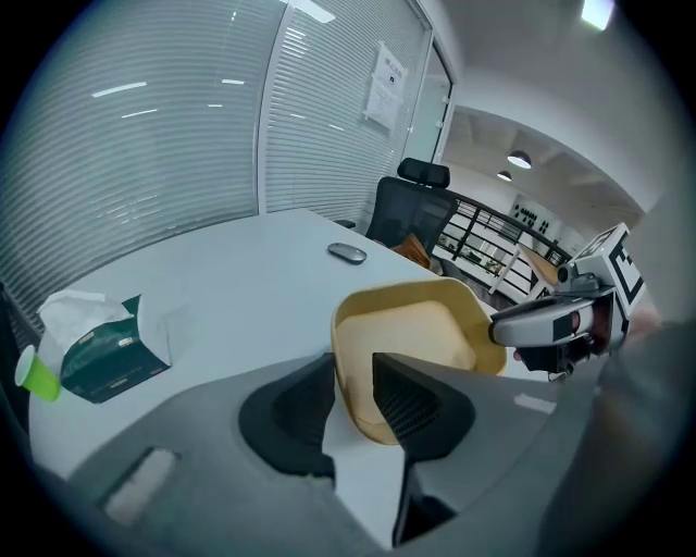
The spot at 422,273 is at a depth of 42.4 cm.
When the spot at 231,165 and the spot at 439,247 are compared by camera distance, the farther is the spot at 439,247.
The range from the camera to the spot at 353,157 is 78.1 cm.
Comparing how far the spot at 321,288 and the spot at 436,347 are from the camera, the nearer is the spot at 436,347.
